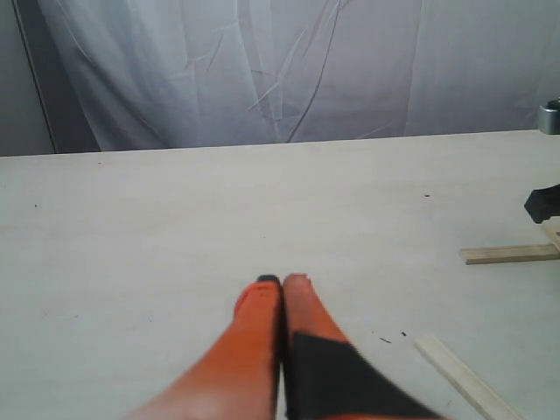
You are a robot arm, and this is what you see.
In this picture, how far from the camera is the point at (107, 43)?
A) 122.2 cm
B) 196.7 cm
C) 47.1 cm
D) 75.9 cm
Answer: D
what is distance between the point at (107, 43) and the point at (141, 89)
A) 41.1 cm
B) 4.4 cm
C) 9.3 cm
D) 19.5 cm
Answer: C
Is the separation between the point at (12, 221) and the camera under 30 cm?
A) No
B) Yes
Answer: A
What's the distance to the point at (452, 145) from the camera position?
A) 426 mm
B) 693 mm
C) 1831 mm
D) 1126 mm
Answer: B
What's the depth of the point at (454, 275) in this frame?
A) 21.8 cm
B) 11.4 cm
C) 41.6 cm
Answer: C
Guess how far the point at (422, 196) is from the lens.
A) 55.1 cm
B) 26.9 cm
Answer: A
